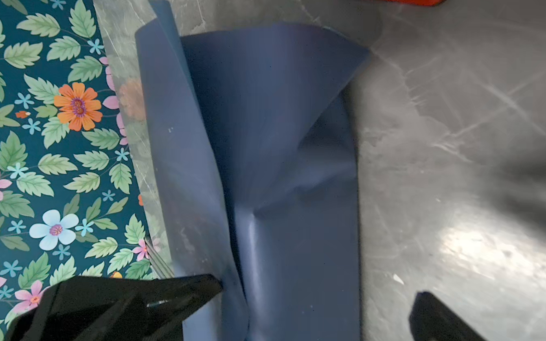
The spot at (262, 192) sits 11 centimeters from the camera.
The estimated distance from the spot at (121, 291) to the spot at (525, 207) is 19 centimeters.
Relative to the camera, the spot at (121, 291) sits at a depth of 15 centimeters.
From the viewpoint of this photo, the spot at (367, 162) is 15 centimeters away.
